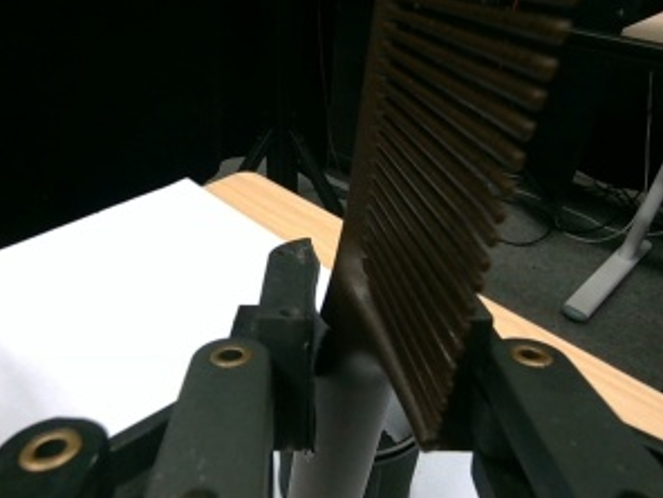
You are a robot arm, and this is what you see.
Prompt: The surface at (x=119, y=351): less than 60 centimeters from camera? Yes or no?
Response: Yes

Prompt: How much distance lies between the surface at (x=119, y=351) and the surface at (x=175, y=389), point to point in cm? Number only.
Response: 6.4

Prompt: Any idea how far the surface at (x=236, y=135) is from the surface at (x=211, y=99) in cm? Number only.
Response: 20.0

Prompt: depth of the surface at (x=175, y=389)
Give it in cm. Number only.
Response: 35.9

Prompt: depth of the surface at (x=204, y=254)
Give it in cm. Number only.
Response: 48.9

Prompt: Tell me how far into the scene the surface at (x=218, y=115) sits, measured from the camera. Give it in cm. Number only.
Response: 146.4

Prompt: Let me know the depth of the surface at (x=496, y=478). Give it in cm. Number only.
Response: 7.0

